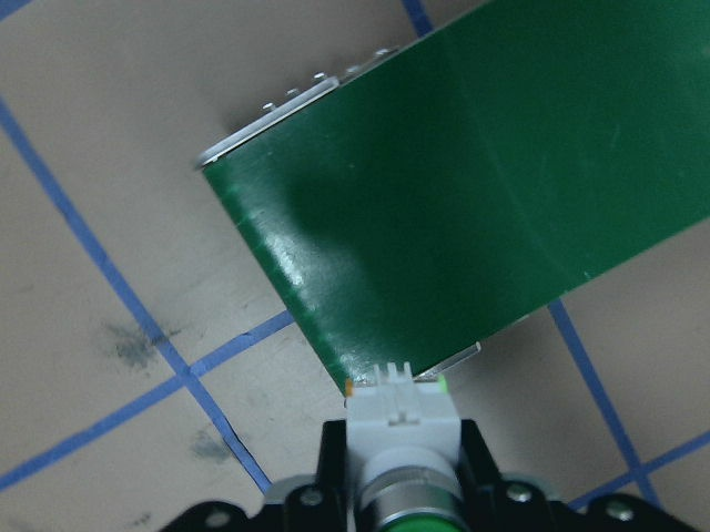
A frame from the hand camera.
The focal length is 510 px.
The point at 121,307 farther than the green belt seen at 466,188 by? The additional distance from the camera to the point at 121,307, beyond the green belt seen at 466,188, is 7.9 cm.
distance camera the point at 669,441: The distance between the camera and the point at 669,441 comes out to 38.3 cm.
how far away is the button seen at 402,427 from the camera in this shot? The distance between the lens and the button seen at 402,427 is 13.9 cm.
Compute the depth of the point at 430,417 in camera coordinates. Looking through the camera, the point at 430,417 is about 14.2 cm away.
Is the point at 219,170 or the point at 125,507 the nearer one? Of the point at 219,170 and the point at 125,507, the camera is closer to the point at 219,170.
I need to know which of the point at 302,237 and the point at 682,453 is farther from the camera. Of the point at 302,237 and the point at 682,453, the more distant from the viewpoint is the point at 682,453.
